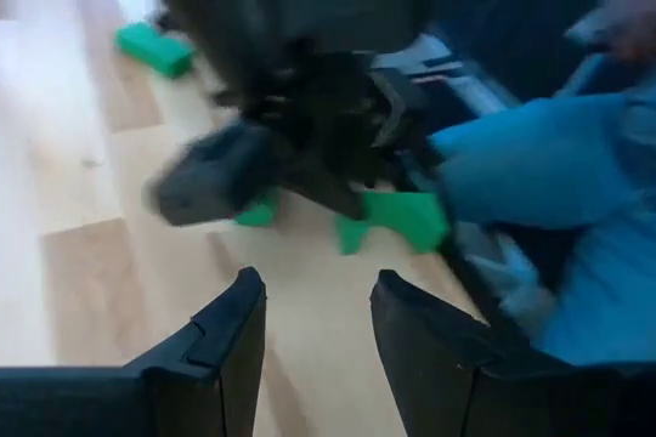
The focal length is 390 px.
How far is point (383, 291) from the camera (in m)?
0.094
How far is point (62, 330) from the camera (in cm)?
19.8
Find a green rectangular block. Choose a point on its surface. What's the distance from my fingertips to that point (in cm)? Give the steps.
Where the fingertips would meet: pixel (317, 291), depth: about 11.0 cm
Green rectangular block: pixel (159, 50), depth: about 31.5 cm
Forward = object depth - fingertip depth = 31.5 - 11.0 = 20.5 cm
Right of the fingertips: about -10.7 cm
Down from the fingertips: about -15.8 cm
Straight-line distance = sqrt(forward^2 + right^2 + down^2) = sqrt(20.5^2 + (-10.7)^2 + (-15.8)^2) = 28.0 cm
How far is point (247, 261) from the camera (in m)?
0.238
